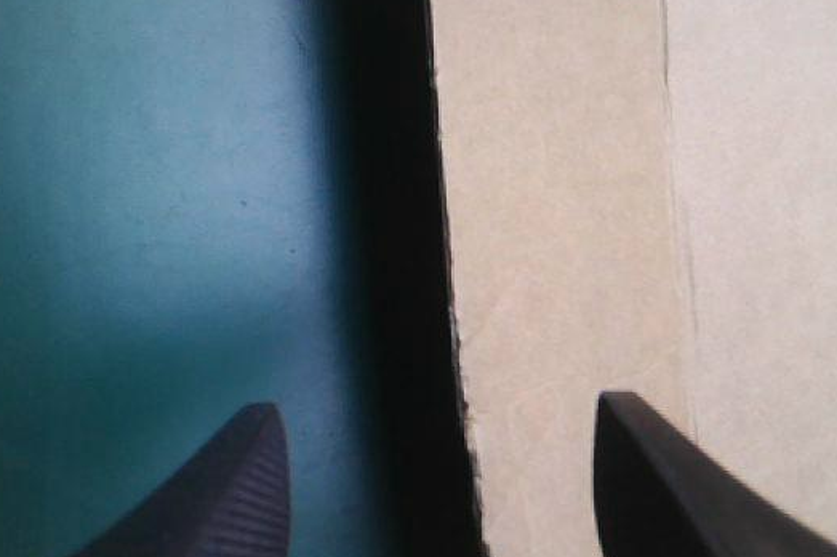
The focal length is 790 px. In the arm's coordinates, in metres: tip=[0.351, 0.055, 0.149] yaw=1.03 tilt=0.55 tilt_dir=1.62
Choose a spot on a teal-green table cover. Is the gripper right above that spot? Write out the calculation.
Teal-green table cover: at (119, 189)
Where the gripper would land: (298, 366)
Gap right in the picture ≈ -0.036 m
Gap up in the picture ≈ 0.043 m
Picture right, in the arm's axes = (cos(yaw), sin(yaw)) = (cos(1.03), sin(1.03)) = (0.515, 0.857)
Picture up, in the arm's axes = (-sin(yaw), cos(yaw)) = (-0.857, 0.515)
Move = gap right * picture right + gap up * picture up = -0.036 * (0.515, 0.857) + 0.043 * (-0.857, 0.515) = (-0.055, -0.009) m
Target = tip + move = (0.351, 0.055) + (-0.055, -0.009) = (0.296, 0.046) m
Length of the move = sqrt((-0.055)^2 + (-0.009)^2) = 0.056 m
Lined up (within 0.02 m)? 0.056 >= 0.02, so no
